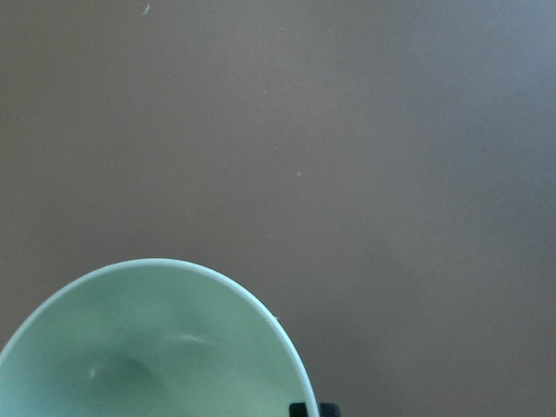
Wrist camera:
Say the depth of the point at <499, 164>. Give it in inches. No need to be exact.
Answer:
approximately 10 in
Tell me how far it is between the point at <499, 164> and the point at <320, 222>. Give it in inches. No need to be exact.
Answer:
approximately 5 in
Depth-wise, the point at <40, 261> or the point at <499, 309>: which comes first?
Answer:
the point at <499, 309>
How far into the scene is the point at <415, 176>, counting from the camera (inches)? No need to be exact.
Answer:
approximately 10 in
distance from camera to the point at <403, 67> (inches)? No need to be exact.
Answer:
approximately 11 in
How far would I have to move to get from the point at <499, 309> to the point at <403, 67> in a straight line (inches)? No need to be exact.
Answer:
approximately 7 in
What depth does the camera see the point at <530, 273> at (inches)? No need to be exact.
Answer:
approximately 9 in
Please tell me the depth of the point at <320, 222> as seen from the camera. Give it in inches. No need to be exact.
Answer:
approximately 10 in
